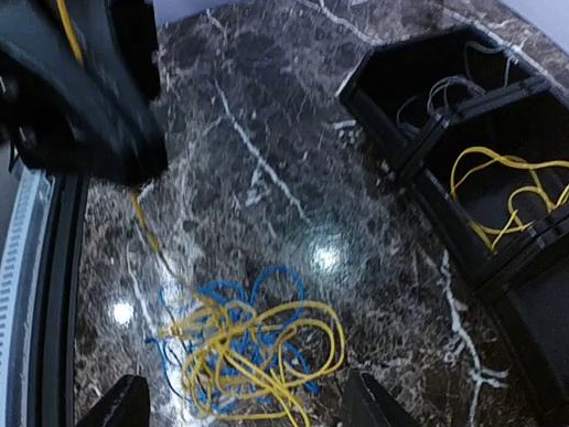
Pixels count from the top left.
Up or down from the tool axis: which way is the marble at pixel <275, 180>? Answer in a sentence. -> In gripper coordinates, the vertical direction toward the marble at pixel <275, 180> is down.
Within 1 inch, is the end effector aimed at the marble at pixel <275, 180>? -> No
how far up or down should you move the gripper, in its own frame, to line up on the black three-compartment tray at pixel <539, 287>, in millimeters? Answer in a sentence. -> The gripper's vertical error to the black three-compartment tray at pixel <539, 287>, expressed in its own frame, is 78 millimeters down.
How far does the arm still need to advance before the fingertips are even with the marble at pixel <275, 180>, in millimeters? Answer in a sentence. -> Depth-wise, along the approach, the marble at pixel <275, 180> lies in front of the fingers by 286 millimeters.
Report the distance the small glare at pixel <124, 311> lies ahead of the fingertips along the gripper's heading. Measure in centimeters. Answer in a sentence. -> Measured along the approach axis, the fingertips are short of the small glare at pixel <124, 311> by 19 centimeters.
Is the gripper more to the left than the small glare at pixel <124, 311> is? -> No
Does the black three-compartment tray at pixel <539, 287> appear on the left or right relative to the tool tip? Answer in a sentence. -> Horizontally, the black three-compartment tray at pixel <539, 287> is offset from the gripper to the right.
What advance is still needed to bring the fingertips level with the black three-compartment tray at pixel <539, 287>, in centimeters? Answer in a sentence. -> The black three-compartment tray at pixel <539, 287> lies ahead of the gripper tips, along the gripper axis, by 12 centimeters.
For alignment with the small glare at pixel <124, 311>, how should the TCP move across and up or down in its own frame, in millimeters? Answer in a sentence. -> Aligning the claw with the small glare at pixel <124, 311> in the gripper's frame takes 112 millimeters left and 144 millimeters down.
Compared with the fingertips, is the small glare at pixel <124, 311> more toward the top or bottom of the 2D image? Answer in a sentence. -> The small glare at pixel <124, 311> is closer to the top edge than the fingertips.
